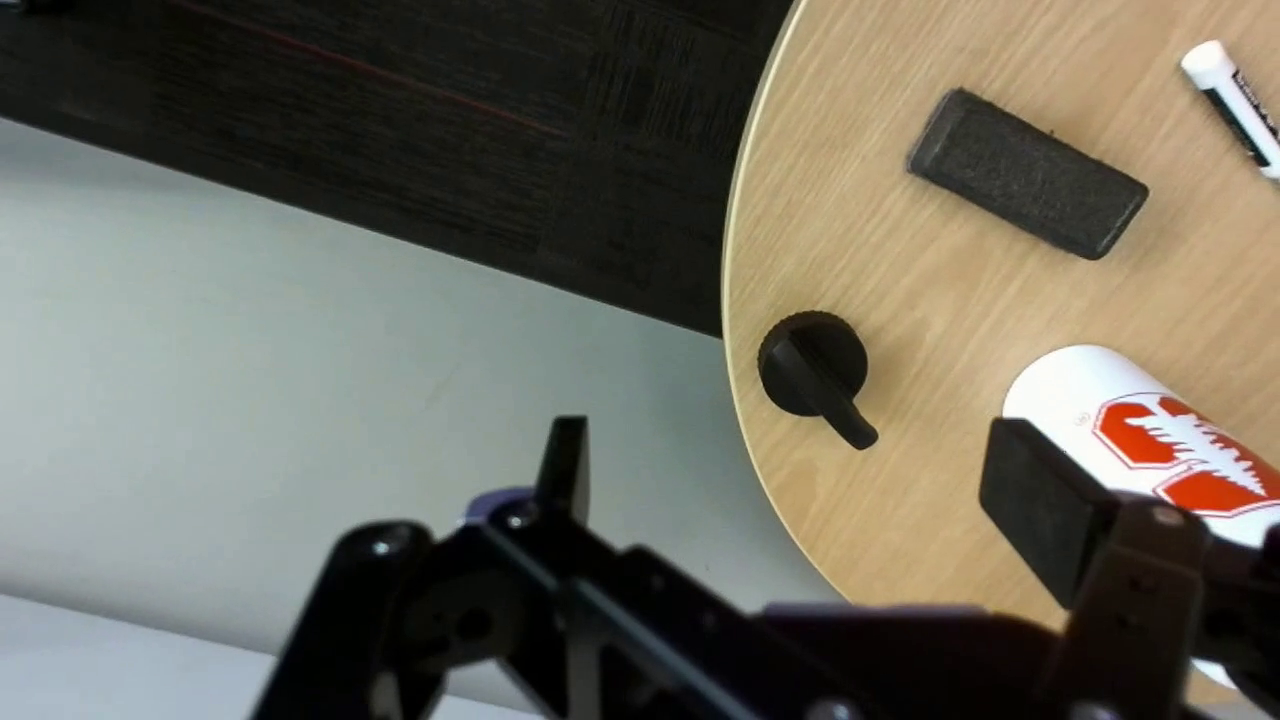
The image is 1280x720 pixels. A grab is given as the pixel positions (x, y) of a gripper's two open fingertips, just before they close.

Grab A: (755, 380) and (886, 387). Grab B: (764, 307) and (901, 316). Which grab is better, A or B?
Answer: A

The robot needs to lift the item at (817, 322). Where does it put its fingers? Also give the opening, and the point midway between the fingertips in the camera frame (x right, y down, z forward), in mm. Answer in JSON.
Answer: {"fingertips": [[758, 371], [875, 386]], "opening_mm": 75, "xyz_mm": [108, 10, 462]}

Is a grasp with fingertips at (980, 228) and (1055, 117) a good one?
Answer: Yes

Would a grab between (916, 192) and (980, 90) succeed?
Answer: No

